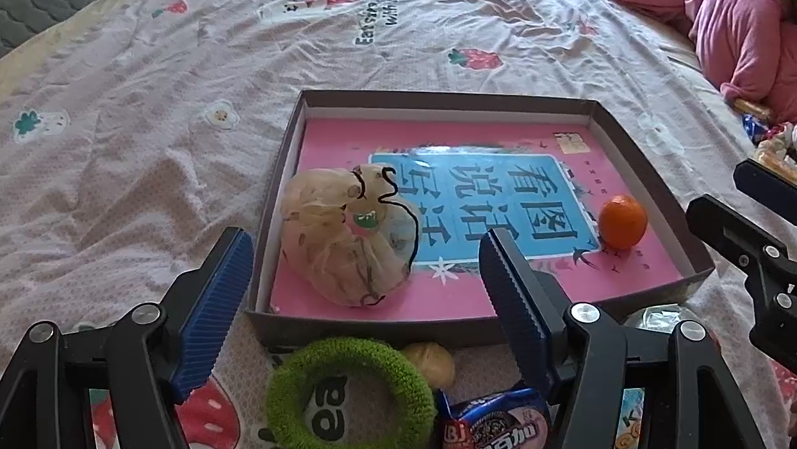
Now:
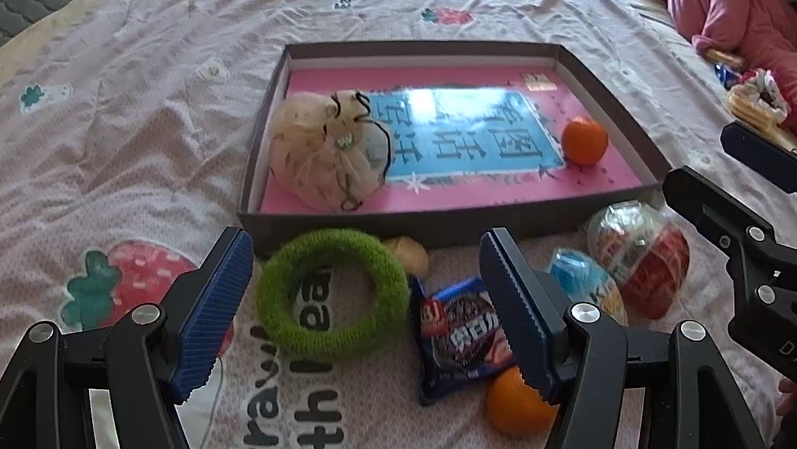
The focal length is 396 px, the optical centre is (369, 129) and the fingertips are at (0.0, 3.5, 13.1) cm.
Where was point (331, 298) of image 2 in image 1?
[347, 403]
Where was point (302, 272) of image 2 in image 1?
[316, 379]
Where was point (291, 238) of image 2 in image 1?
[305, 342]
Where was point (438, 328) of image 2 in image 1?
out of view
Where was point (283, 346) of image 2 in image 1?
out of view
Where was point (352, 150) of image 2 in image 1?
[375, 234]
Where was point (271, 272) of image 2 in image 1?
[283, 381]
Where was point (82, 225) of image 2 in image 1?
[74, 294]
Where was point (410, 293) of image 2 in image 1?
[436, 413]
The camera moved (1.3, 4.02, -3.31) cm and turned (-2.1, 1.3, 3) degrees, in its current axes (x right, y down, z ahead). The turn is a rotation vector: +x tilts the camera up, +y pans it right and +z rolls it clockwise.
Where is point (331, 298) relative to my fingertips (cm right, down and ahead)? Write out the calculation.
Match in image 1: (347, 403)
Lens distortion: too large to triangulate
Depth ≈ 20.5 cm
Right of the camera ≈ -2.1 cm
Down from the camera ≈ 9.4 cm
Offset = (right, down, depth) - fingertips = (-2.1, 9.4, 20.5) - (0.0, 3.5, 13.1) = (-2.1, 5.9, 7.4) cm
Between the fingers? no
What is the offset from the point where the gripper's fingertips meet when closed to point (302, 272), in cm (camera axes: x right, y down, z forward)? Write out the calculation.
Match in image 1: (316, 379)
Lens distortion: too large to triangulate
Depth ≈ 20.2 cm
Right of the camera ≈ -3.7 cm
Down from the camera ≈ 7.7 cm
Offset = (right, down, depth) - fingertips = (-3.7, 7.7, 20.2) - (0.0, 3.5, 13.1) = (-3.7, 4.2, 7.1) cm
Between the fingers? no
